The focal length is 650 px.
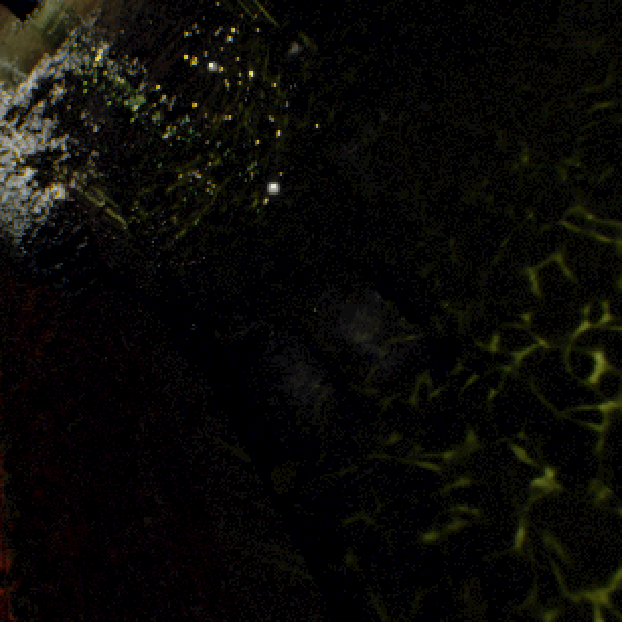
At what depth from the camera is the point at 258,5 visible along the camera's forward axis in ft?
42.1

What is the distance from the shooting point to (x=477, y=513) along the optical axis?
5.83 meters

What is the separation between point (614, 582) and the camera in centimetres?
487

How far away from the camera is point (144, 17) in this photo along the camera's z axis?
21.0 m

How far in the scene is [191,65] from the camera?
17687mm

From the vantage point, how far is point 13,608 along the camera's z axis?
2.98 m

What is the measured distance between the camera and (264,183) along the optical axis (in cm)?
1211

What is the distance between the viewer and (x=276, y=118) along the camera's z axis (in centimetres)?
1273

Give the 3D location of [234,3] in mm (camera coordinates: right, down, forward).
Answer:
(-1622, -6420, 14441)

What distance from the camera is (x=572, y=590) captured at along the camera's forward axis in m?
4.99
